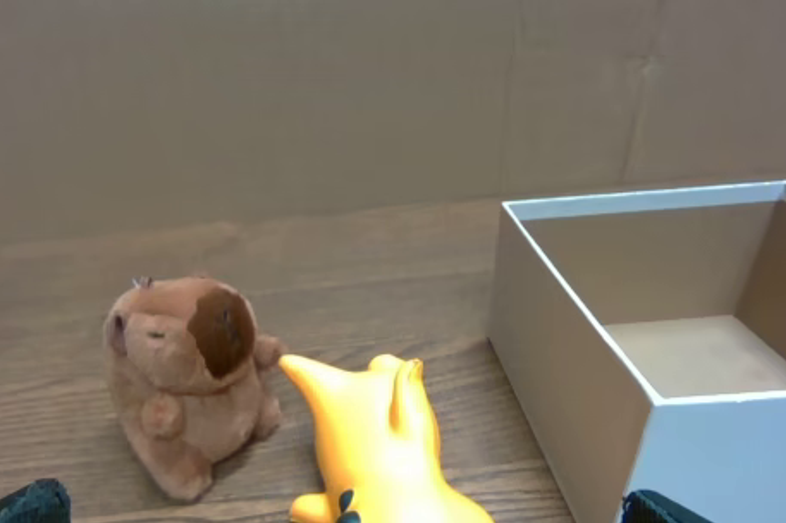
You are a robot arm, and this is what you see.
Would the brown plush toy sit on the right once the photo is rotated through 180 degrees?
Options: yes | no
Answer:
yes
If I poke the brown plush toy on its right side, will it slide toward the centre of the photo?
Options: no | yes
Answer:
no
